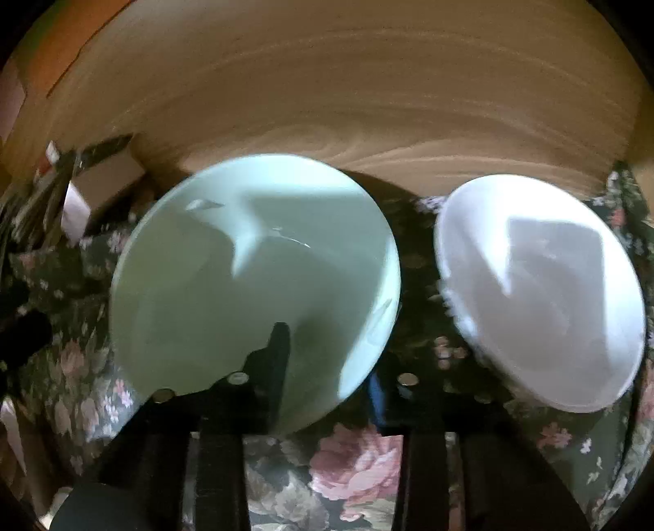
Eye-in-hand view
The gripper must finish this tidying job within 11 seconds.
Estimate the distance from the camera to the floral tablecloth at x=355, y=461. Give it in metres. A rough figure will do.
0.09
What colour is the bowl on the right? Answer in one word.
White
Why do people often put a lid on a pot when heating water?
A lid traps heat and steam, so the water boils faster.
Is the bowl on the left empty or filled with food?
It is empty
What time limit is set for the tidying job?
The time limit is 11 seconds.
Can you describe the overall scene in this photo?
Two bowls, one larger than the other, rest on a dark cloth printed with flowers, with a wood-grain surface behind them. Black gripper parts reach in from the bottom edge, and some assorted items are gathered at the left.
